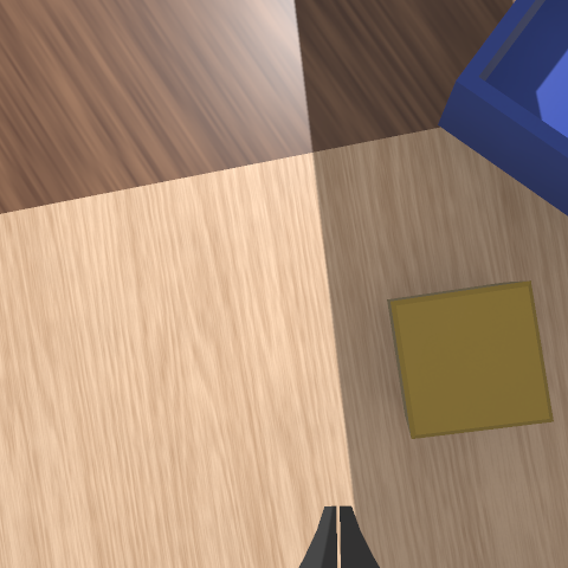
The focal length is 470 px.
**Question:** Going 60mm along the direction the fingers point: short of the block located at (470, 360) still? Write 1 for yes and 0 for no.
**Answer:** 0

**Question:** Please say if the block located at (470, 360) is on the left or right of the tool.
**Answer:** right

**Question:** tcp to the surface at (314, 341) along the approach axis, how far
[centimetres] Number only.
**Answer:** 5.8

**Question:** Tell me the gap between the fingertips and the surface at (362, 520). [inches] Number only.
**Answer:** 2.4

